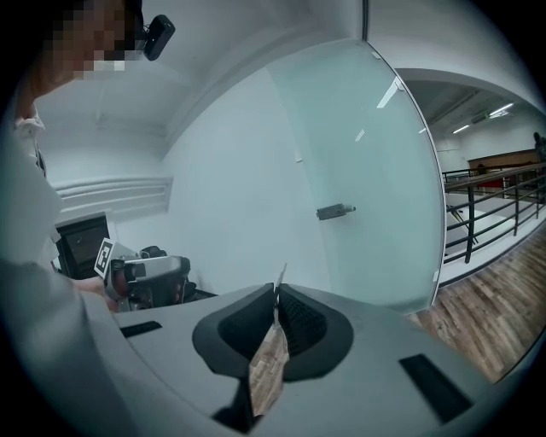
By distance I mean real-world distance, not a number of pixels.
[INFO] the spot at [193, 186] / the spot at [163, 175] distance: 107.4 cm
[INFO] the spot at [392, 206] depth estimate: 58.9 cm
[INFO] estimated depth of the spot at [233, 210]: 110.4 cm
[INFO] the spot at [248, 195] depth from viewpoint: 101.3 cm
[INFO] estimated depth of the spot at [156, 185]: 169.9 cm
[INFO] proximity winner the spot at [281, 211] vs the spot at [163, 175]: the spot at [281, 211]
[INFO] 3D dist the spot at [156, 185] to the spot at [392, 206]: 294.1 cm
